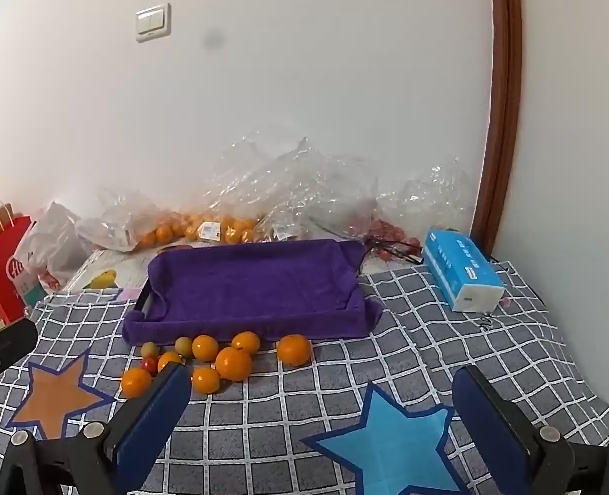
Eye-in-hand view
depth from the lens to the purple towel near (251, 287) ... 49.4 centimetres.
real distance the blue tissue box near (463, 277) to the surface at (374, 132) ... 38.6 centimetres.
